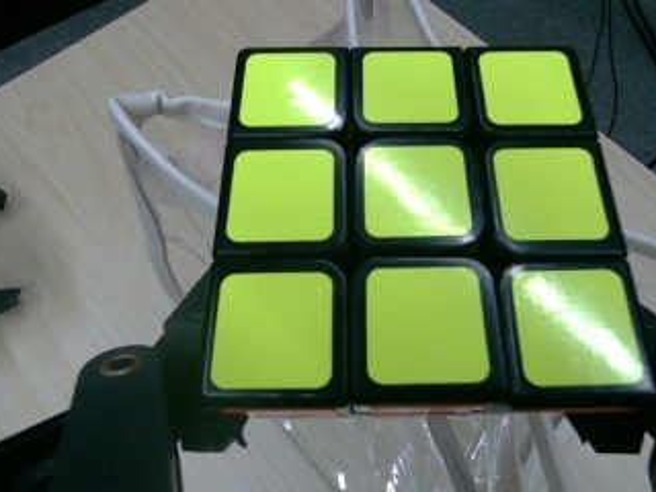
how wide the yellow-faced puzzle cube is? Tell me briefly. 6.6 cm or so.
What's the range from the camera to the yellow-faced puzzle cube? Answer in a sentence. It's about 7.4 cm away.
